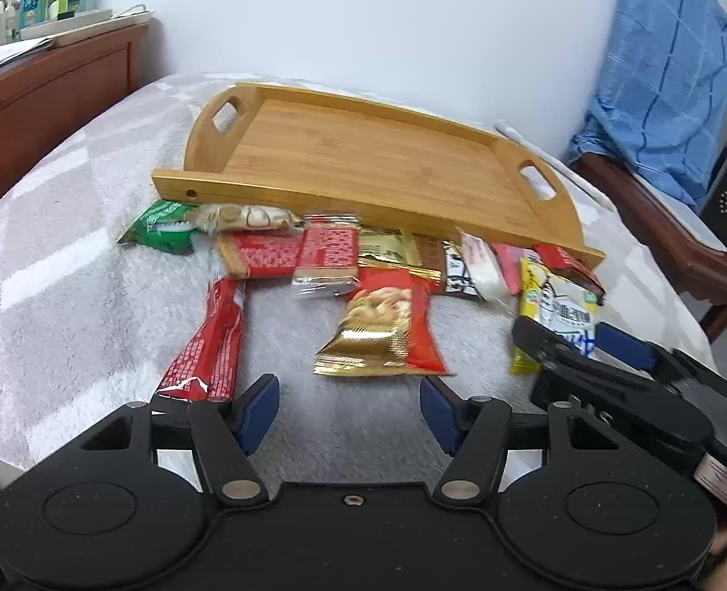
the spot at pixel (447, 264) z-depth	24.5 cm.
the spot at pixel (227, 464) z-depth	6.7 cm.
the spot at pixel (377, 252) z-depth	23.9 cm.
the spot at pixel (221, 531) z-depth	4.8 cm.
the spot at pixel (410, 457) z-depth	17.5 cm.
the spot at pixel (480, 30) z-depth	58.2 cm.
